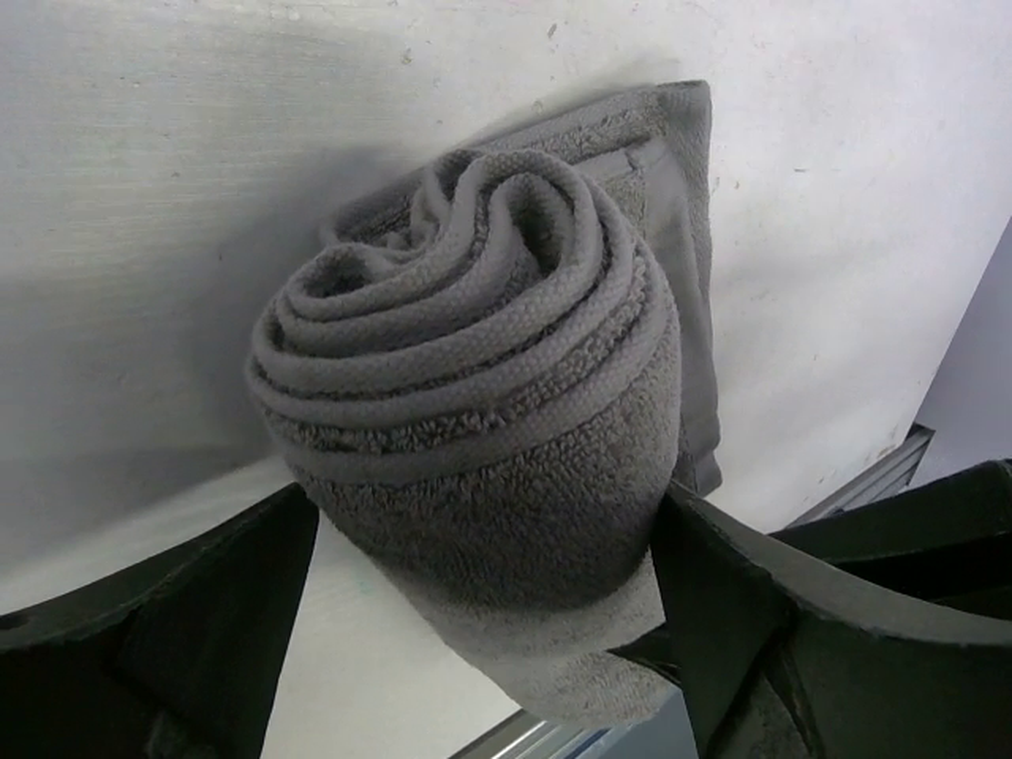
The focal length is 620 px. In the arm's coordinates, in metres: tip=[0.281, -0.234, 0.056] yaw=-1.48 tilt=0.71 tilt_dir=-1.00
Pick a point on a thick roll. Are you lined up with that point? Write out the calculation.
Thick roll: at (476, 397)
Going straight down, the gripper lands at: (389, 403)
Error right in the picture ~ -0.021 m (as if seen from straight overhead; perspective puts the point's pixel right of the landing spot)
Error up in the picture ~ 0.047 m
Picture right, in the arm's axes = (cos(yaw), sin(yaw)) = (cos(-1.48), sin(-1.48)) = (0.091, -0.996)
Picture up, in the arm's axes = (-sin(yaw), cos(yaw)) = (0.996, 0.091)
Move = error right * picture right + error up * picture up = -0.021 * (0.091, -0.996) + 0.047 * (0.996, 0.091) = (0.045, 0.025) m
Goal = tip + move = (0.281, -0.234) + (0.045, 0.025) = (0.326, -0.209) m
Length of the move = sqrt(0.045**2 + 0.025**2) = 0.051 m
Lined up (within 0.02 m)? 0.051 >= 0.02, so no
